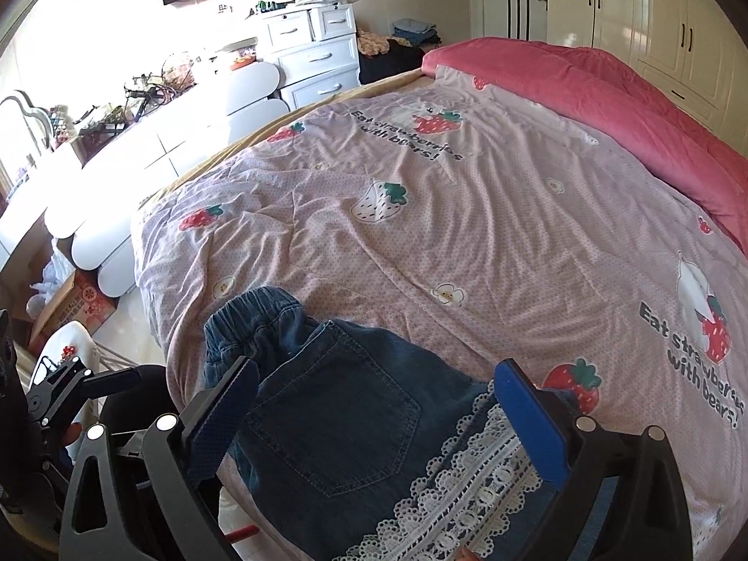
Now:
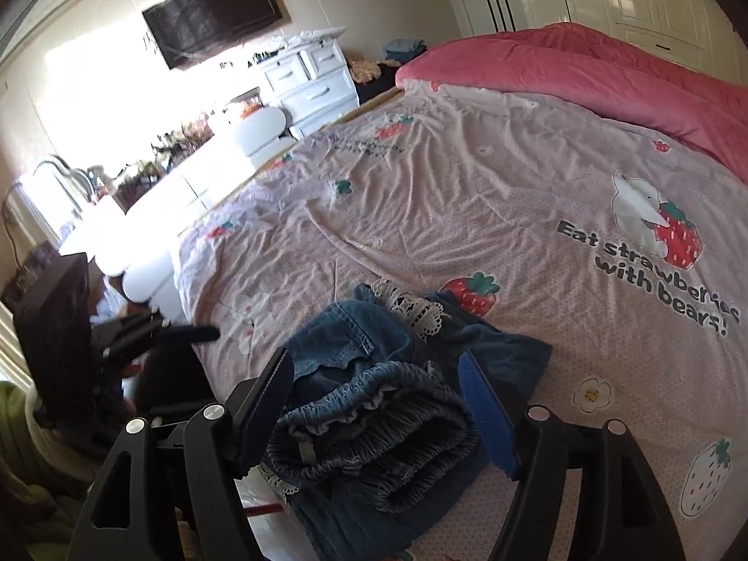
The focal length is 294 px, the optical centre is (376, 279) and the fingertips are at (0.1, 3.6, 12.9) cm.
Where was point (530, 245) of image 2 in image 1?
[623, 332]
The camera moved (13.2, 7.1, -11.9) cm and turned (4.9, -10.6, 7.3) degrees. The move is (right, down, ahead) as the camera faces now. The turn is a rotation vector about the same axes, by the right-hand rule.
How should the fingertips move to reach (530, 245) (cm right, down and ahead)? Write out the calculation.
Match in image 1: (623, 332)
Lens distortion: too large to triangulate
Estimated depth ≈ 28.5 cm
Right of the camera ≈ 16.8 cm
Down from the camera ≈ -3.7 cm
Offset = (right, down, depth) - fingertips = (16.8, -3.7, 28.5) - (0.1, 3.6, 12.9) = (16.7, -7.3, 15.6) cm
Between the fingers? no
